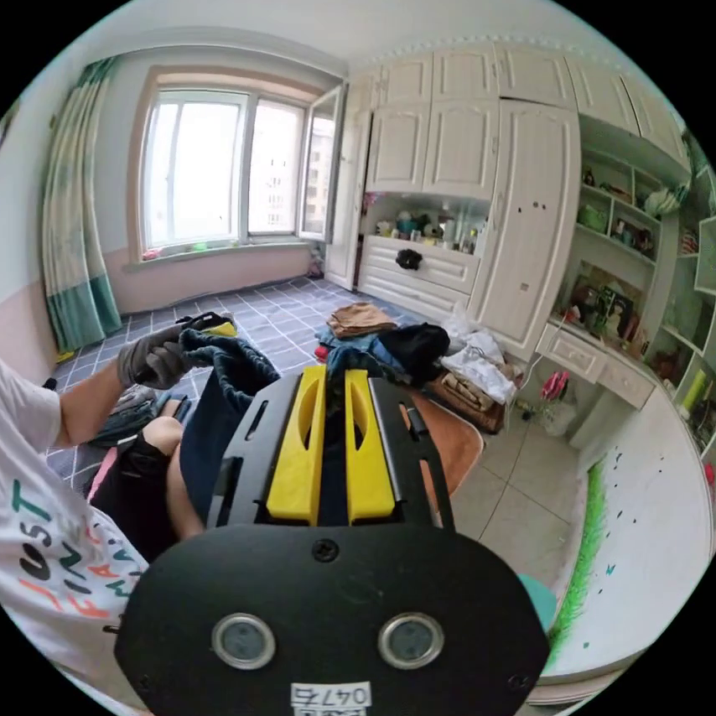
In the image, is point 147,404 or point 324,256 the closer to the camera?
point 147,404

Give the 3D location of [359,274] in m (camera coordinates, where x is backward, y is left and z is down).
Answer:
(-2.083, -0.017, -0.763)

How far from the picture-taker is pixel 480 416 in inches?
34.34

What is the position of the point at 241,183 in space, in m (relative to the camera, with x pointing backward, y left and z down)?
(-1.708, 1.067, -1.676)

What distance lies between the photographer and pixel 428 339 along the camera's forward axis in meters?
1.06

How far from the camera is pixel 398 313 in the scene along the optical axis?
71.31 inches

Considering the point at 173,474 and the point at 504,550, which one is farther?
the point at 504,550

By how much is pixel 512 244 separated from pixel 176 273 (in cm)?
245.0

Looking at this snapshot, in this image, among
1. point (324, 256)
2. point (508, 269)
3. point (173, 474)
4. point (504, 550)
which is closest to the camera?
point (173, 474)

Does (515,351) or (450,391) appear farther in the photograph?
(515,351)

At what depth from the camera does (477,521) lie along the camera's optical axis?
3.330 feet

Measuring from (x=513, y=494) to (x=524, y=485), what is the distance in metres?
0.14

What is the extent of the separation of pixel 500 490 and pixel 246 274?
2.67 metres

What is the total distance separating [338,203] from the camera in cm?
187.8

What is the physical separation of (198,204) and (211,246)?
0.49 m

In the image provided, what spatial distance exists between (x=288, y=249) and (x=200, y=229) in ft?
3.01

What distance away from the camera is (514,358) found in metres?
1.35

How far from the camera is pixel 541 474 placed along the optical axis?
50.14 inches

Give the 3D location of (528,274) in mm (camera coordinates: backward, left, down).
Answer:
(-1140, -1010, -498)

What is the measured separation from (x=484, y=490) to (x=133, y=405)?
5.833ft

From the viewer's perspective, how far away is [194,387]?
34.48 inches

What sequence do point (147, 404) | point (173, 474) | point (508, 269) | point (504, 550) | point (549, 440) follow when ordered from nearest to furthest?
point (173, 474) → point (147, 404) → point (504, 550) → point (508, 269) → point (549, 440)

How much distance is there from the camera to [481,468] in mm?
1319
